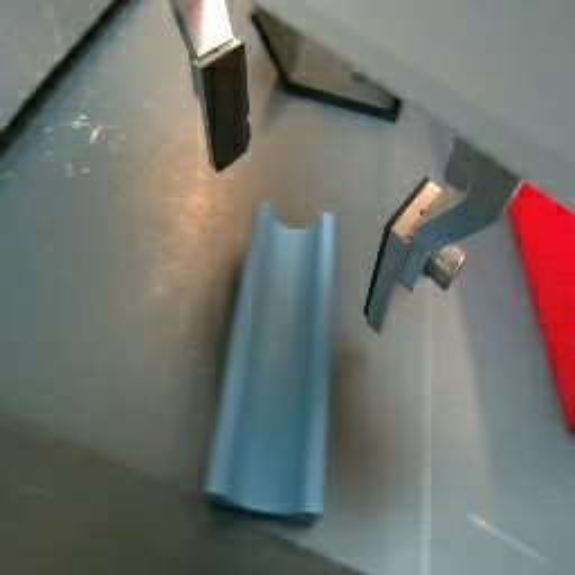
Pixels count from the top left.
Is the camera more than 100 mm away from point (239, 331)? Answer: Yes
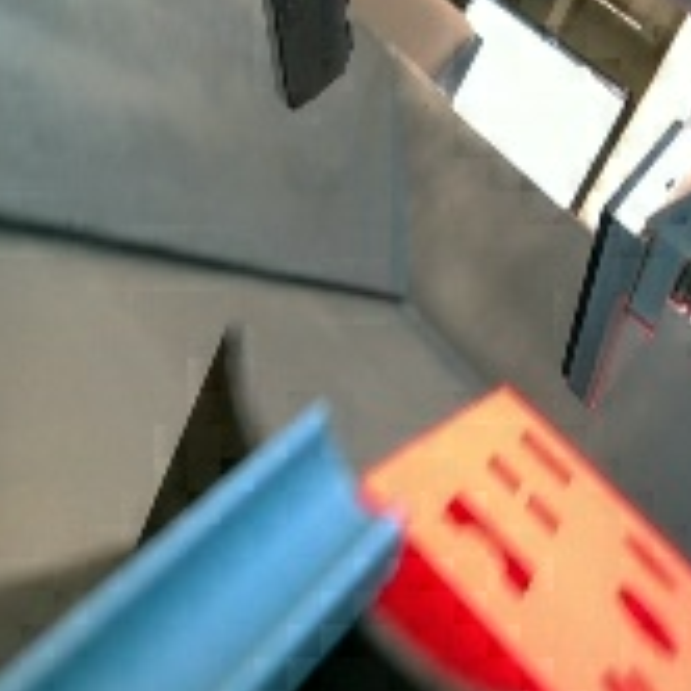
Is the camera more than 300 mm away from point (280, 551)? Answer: No
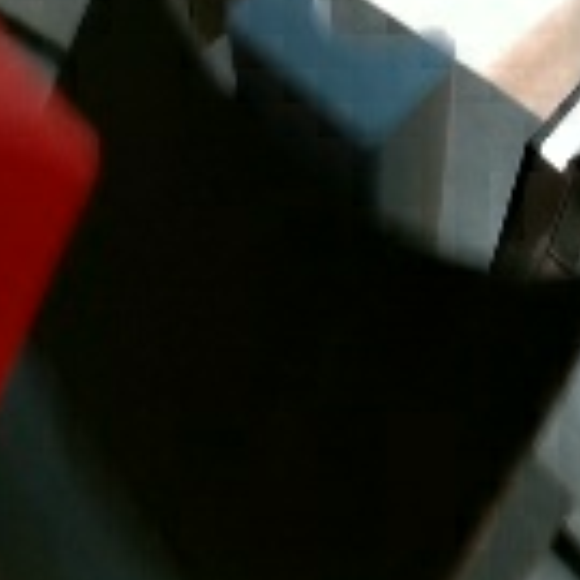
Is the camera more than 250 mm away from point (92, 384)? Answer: No
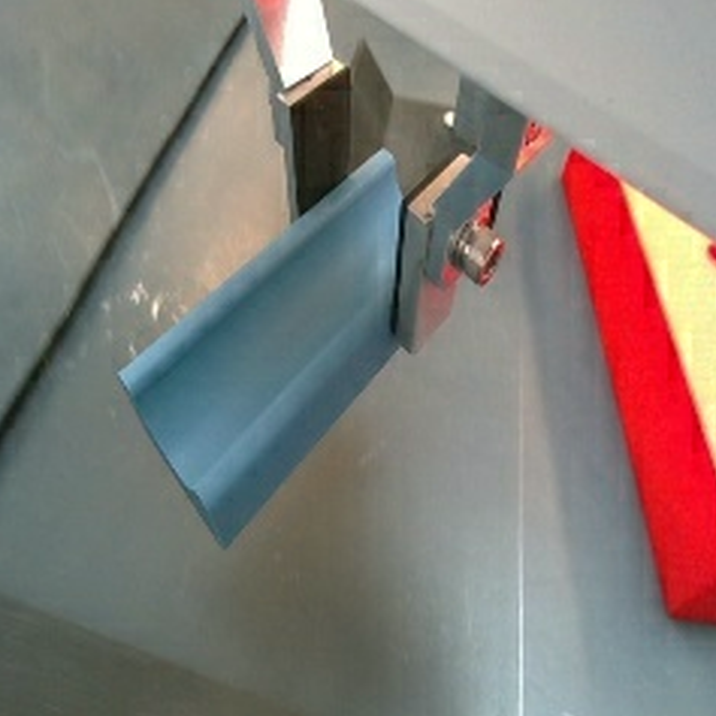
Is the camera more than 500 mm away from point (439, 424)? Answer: No
